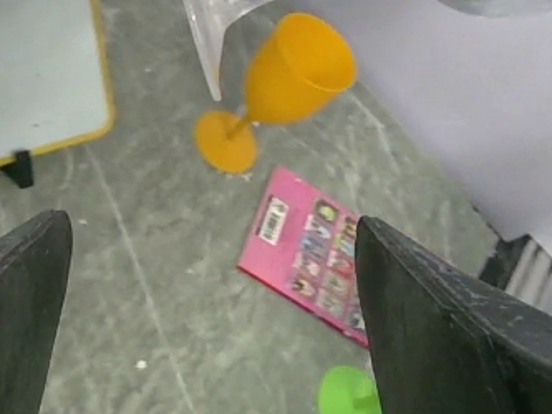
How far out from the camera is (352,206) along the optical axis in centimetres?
75.0

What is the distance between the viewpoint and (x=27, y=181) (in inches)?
20.33

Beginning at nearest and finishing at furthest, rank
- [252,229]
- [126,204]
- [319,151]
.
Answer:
[126,204] < [252,229] < [319,151]

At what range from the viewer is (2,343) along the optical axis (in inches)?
4.30

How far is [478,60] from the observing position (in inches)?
31.65

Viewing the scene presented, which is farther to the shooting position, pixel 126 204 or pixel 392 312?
pixel 126 204

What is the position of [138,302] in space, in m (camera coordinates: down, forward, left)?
(0.081, 0.559, 0.119)

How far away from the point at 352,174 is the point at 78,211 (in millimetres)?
338

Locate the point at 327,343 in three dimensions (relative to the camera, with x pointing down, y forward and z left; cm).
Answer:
(13.2, 65.3, -4.9)

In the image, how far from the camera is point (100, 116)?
0.57 metres

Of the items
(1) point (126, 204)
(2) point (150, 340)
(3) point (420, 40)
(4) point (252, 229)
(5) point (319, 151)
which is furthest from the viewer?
(3) point (420, 40)

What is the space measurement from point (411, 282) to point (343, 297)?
1.839 ft

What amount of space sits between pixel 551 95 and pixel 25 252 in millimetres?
771

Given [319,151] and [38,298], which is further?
[319,151]

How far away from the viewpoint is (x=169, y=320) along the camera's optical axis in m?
0.57

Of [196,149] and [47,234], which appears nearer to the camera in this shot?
[47,234]

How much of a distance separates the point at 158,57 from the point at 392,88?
35.4 cm

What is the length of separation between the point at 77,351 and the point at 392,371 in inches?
16.82

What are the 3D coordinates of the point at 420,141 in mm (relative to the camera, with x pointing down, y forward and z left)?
(-92, 915, -198)

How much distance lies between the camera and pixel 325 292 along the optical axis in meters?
0.67

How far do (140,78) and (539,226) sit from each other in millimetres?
566

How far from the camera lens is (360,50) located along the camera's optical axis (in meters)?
0.88

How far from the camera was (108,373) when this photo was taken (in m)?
0.52
